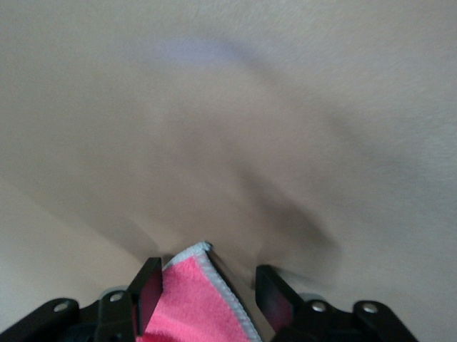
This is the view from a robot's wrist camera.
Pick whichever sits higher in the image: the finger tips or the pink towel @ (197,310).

the finger tips

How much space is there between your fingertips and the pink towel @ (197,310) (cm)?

2.4

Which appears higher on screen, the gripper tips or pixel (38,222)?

pixel (38,222)

